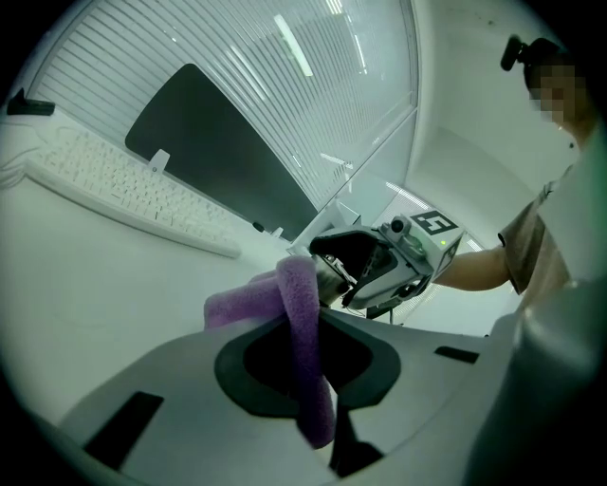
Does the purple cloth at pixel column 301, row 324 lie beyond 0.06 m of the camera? yes
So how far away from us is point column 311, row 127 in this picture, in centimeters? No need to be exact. Point column 311, row 127 sits about 47 cm away.
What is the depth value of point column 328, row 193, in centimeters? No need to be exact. Roughly 82 cm.
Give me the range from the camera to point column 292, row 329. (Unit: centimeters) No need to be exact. Depth: 8 cm.
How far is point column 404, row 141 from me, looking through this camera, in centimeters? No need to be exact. About 104 cm from the camera.
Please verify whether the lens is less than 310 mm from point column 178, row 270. yes
